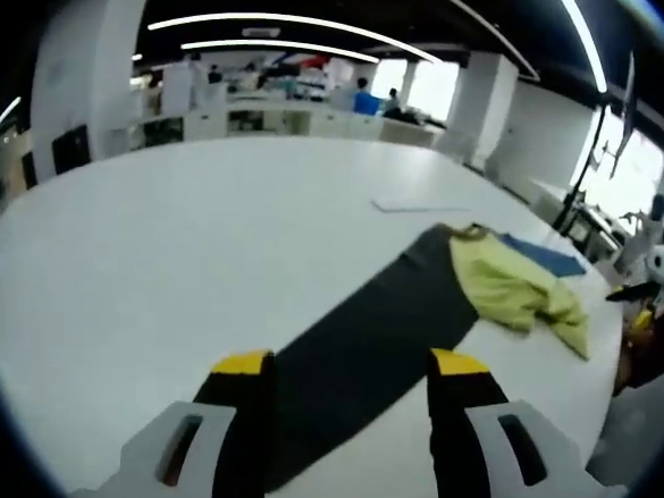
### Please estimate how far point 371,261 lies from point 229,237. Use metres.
0.21

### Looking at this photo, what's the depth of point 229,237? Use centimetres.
33

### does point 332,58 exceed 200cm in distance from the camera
yes

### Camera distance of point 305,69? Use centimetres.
462

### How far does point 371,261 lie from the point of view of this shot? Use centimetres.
33

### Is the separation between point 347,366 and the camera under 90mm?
no

